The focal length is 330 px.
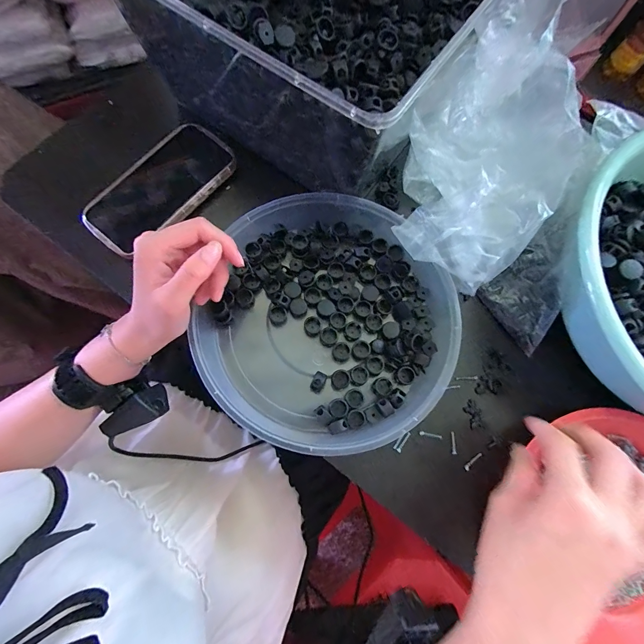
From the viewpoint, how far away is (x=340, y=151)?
0.276 metres

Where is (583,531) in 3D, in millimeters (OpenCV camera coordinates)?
(140, 112, 180)

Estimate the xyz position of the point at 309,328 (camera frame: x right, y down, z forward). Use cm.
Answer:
(-1.2, 0.6, 32.3)

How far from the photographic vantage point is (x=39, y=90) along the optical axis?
70.7 cm

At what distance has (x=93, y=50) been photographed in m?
0.670

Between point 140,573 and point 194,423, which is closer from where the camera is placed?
point 140,573

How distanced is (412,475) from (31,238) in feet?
2.146

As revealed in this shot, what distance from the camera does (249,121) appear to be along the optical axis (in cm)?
32.6

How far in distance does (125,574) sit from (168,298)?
20.2 centimetres

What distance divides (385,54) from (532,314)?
0.261 metres

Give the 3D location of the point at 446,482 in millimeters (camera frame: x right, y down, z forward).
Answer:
(111, 144, 299)

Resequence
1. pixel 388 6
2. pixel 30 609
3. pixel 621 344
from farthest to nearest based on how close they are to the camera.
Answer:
pixel 388 6 → pixel 621 344 → pixel 30 609

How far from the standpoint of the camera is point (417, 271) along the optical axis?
1.087 ft

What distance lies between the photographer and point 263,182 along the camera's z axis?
1.205 ft

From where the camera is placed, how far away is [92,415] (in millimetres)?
331

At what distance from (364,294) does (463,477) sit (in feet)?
0.617

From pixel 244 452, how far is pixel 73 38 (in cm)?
83.6

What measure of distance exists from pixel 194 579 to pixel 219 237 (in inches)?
11.57

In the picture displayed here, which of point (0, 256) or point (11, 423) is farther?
point (0, 256)

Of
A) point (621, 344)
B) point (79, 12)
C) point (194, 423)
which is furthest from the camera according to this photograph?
point (79, 12)

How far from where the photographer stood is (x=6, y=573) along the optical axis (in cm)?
18.1

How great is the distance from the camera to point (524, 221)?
10.86 inches

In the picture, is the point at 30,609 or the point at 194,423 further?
the point at 194,423
